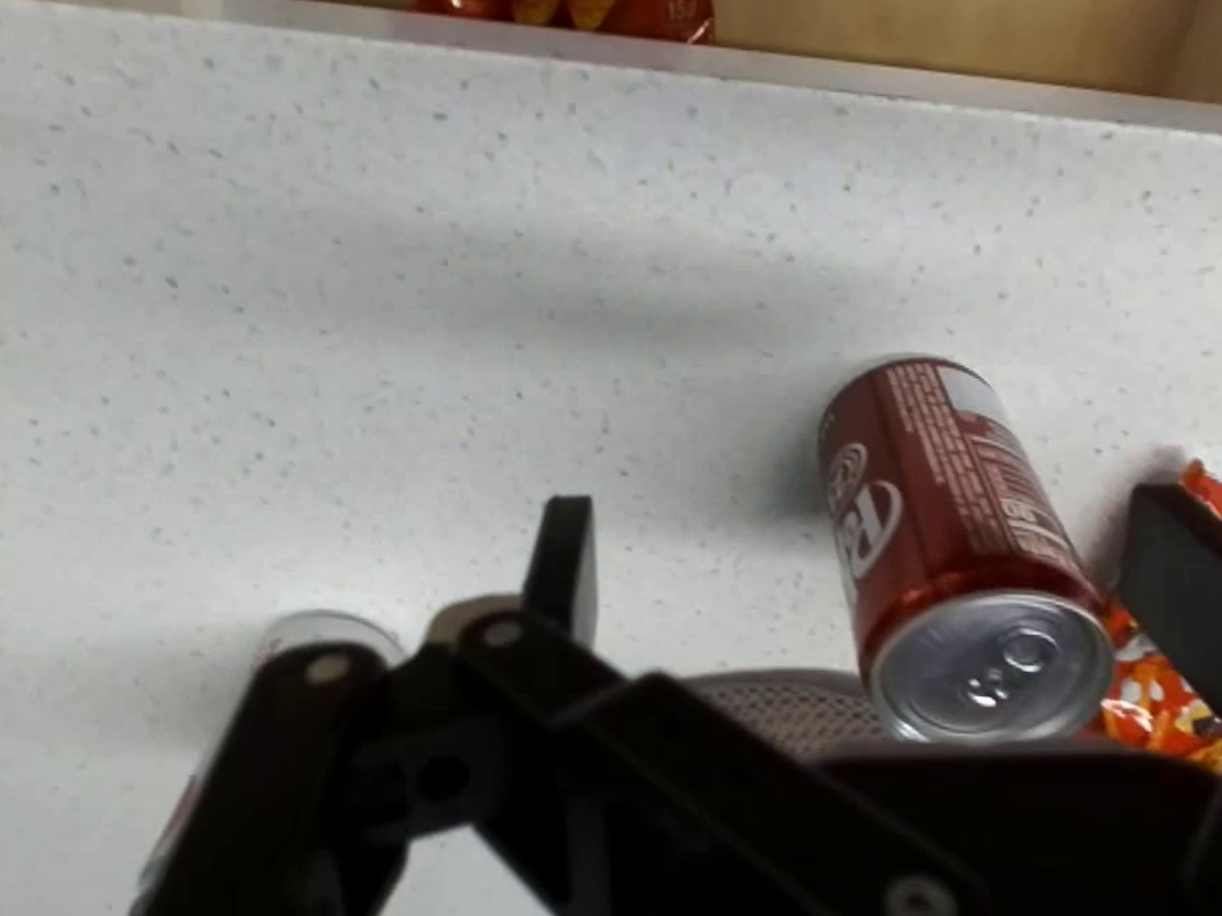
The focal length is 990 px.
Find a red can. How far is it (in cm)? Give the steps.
Location: (974, 602)
Edge pixels: (845, 573), (1064, 530)
Span in the image = sqrt((1064 - 845)**2 + (573 - 530)**2) = 223 px
Real span ~ 5.2 cm
Distance = focal length * real span / span in the image = 990 * 5.2 / 223 = 23.1 cm
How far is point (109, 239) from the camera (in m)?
0.28
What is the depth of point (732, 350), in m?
0.29
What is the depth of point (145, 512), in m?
0.33
